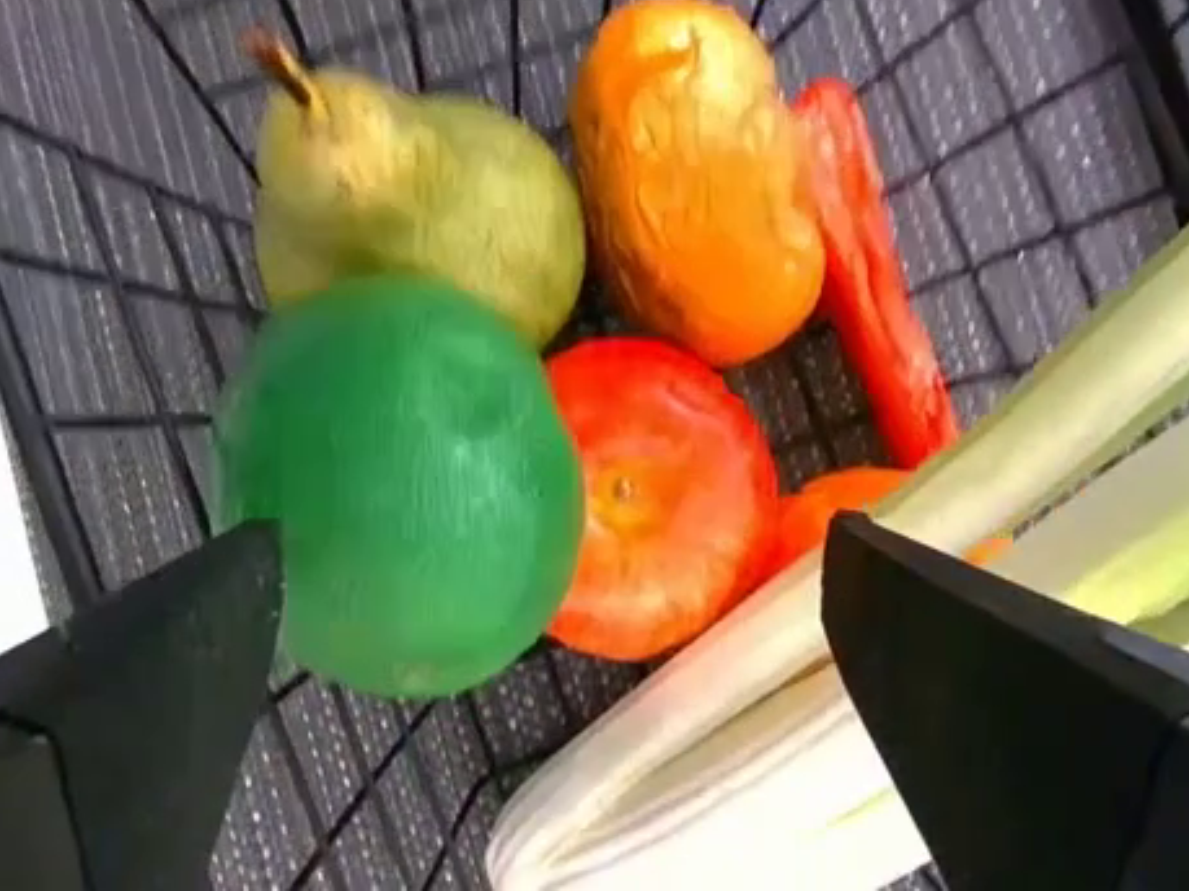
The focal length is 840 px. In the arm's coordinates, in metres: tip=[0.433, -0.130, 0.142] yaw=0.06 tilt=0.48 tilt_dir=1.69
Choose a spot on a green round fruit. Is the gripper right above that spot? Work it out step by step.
Green round fruit: pixel (405, 480)
Going straight down, the gripper lands at: (559, 553)
Error right in the image ≈ -0.023 m
Error up in the image ≈ 0.011 m
Image right, in the arm's axes = (cos(yaw), sin(yaw)) = (cos(0.06), sin(0.06)) = (0.998, 0.060)
Image up, in the arm's axes = (-sin(yaw), cos(yaw)) = (-0.060, 0.998)
Move = error right × image right + error up × image up = -0.023 × (0.998, 0.060) + 0.011 × (-0.060, 0.998) = (-0.024, 0.010) m
Goal = tip + move = (0.433, -0.130) + (-0.024, 0.010) = (0.409, -0.120) m
Length of the move = √((-0.024)² + 0.010²) = 0.026 m
Lined up (within 0.02 m)? 0.026 ≥ 0.02, so no
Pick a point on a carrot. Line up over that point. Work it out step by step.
Carrot: pixel (871, 270)
Going straight down, the gripper lands at: (559, 553)
Error right in the image ≈ 0.084 m
Error up in the image ≈ 0.070 m
Image right, in the arm's axes = (cos(yaw), sin(yaw)) = (cos(0.06), sin(0.06)) = (0.998, 0.060)
Image up, in the arm's axes = (-sin(yaw), cos(yaw)) = (-0.060, 0.998)
Move = error right × image right + error up × image up = 0.084 × (0.998, 0.060) + 0.070 × (-0.060, 0.998) = (0.080, 0.075) m
Goal = tip + move = (0.433, -0.130) + (0.080, 0.075) = (0.513, -0.055) m
Length of the move = √(0.080² + 0.075²) = 0.110 m
Lined up before moving (within 0.02 m)? 0.110 ≥ 0.02, so no
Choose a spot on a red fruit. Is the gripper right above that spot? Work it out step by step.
Red fruit: pixel (664, 488)
Going straight down, the gripper lands at: (559, 553)
Error right in the image ≈ 0.024 m
Error up in the image ≈ 0.013 m
Image right, in the arm's axes = (cos(yaw), sin(yaw)) = (cos(0.06), sin(0.06)) = (0.998, 0.060)
Image up, in the arm's axes = (-sin(yaw), cos(yaw)) = (-0.060, 0.998)
Move = error right × image right + error up × image up = 0.024 × (0.998, 0.060) + 0.013 × (-0.060, 0.998) = (0.023, 0.014) m
Goal = tip + move = (0.433, -0.130) + (0.023, 0.014) = (0.456, -0.116) m
Length of the move = √(0.023² + 0.014²) = 0.027 m
Lined up (within 0.02 m)? 0.027 ≥ 0.02, so no
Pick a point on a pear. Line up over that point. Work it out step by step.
Pear: pixel (420, 177)
Going straight down, the gripper lands at: (559, 553)
Error right in the image ≈ -0.027 m
Error up in the image ≈ 0.073 m
Image right, in the arm's axes = (cos(yaw), sin(yaw)) = (cos(0.06), sin(0.06)) = (0.998, 0.060)
Image up, in the arm's axes = (-sin(yaw), cos(yaw)) = (-0.060, 0.998)
Move = error right × image right + error up × image up = -0.027 × (0.998, 0.060) + 0.073 × (-0.060, 0.998) = (-0.031, 0.071) m
Goal = tip + move = (0.433, -0.130) + (-0.031, 0.071) = (0.402, -0.059) m
Length of the move = √((-0.031)² + 0.071²) = 0.077 m
Lined up before moving (within 0.02 m)? 0.077 ≥ 0.02, so no
